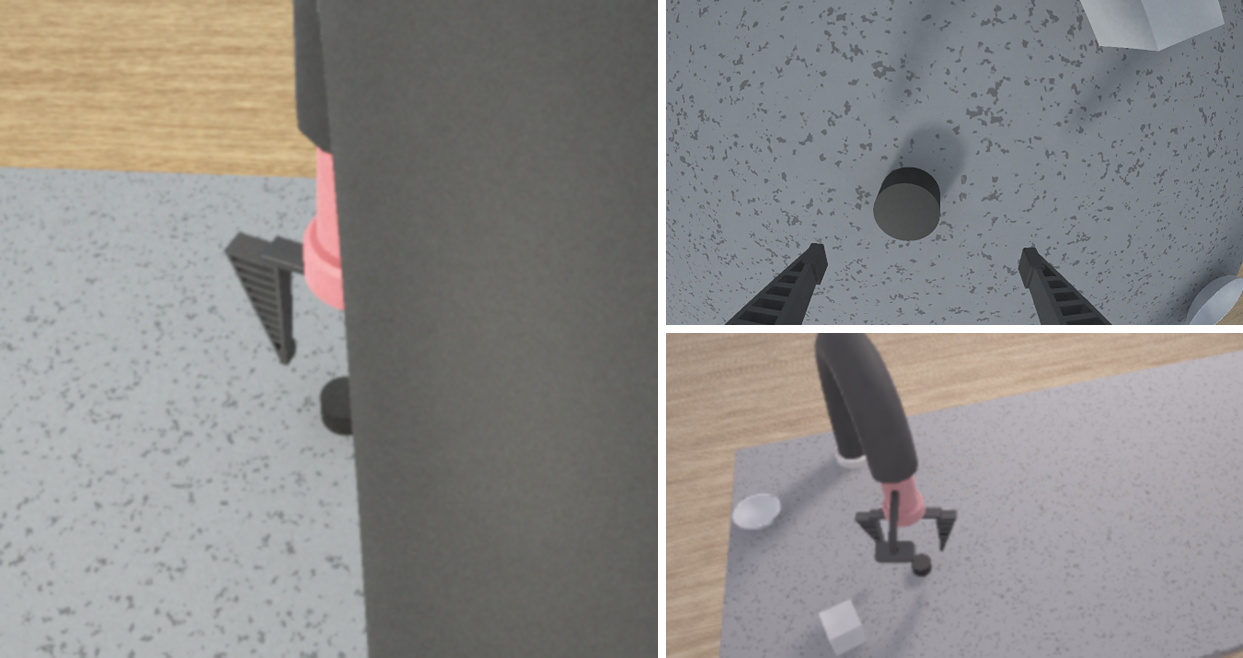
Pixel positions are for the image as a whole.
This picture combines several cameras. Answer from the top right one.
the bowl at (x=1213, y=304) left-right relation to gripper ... right
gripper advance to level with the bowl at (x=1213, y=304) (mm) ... 32
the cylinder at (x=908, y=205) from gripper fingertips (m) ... 0.034
